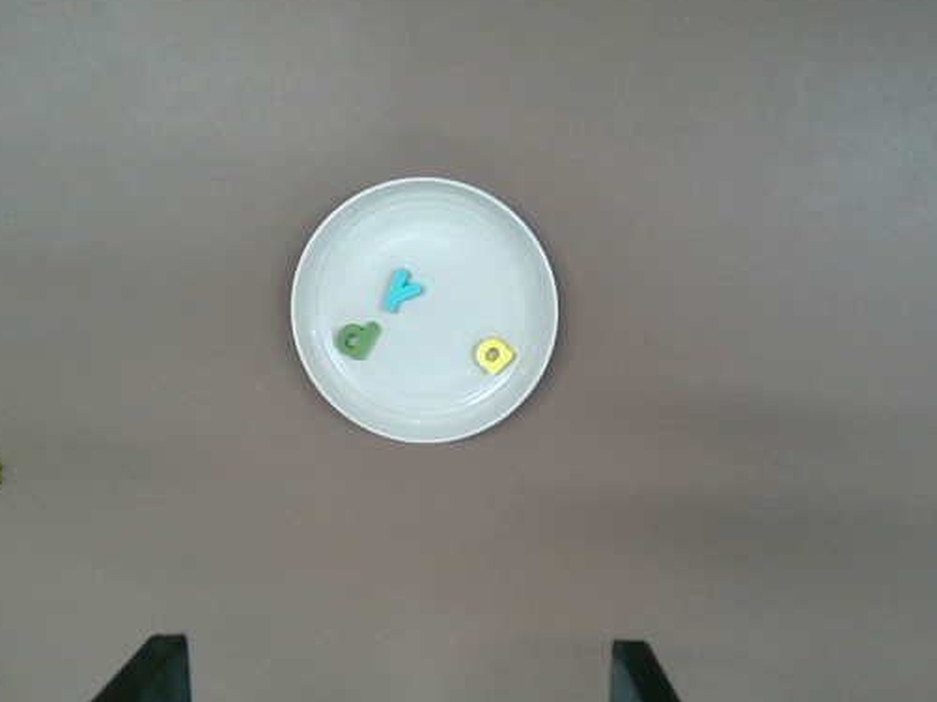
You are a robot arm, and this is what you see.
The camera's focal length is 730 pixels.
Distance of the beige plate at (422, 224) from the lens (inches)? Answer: 21.3
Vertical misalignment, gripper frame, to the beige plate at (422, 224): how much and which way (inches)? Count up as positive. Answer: +5.5
